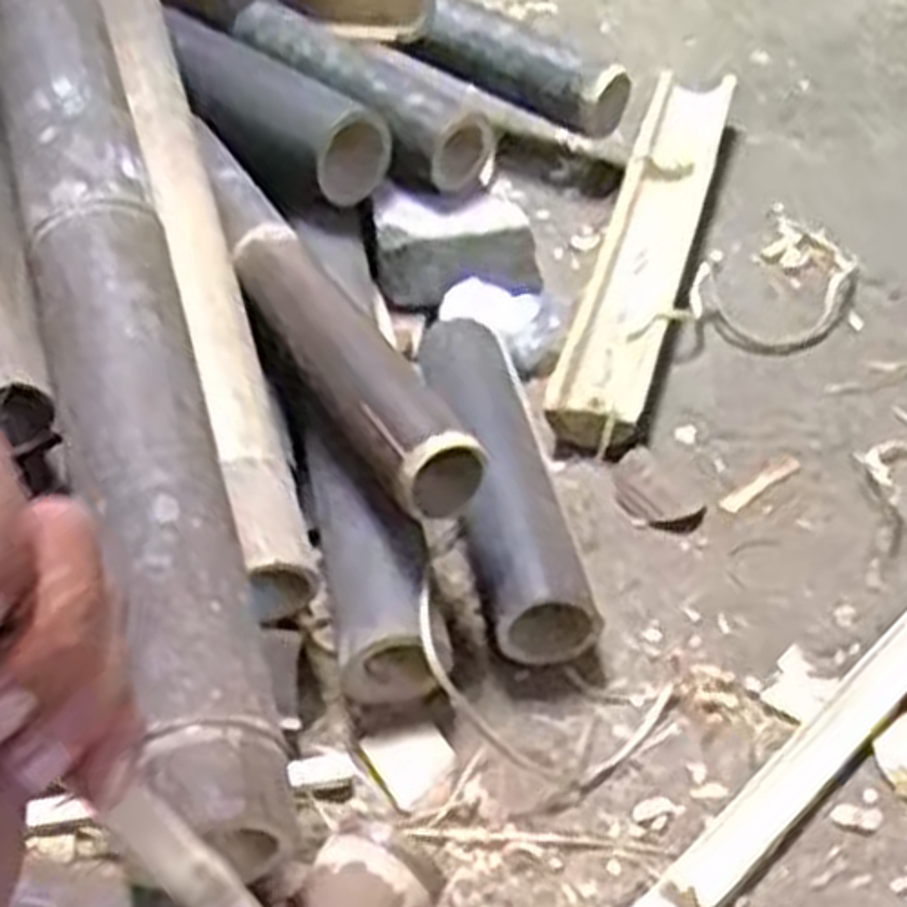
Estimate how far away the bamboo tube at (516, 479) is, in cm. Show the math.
Edge pixels: (449, 319), (558, 665)
Actual size ≈ 23.5 cm
Size in pixels = √((558 - 449)² + (665 - 319)²) = 363 px
Focal length ≈ 1410 px
Depth = focal length × actual size / size in pixels = 1410 × 23.5 / 363 = 91.3 cm
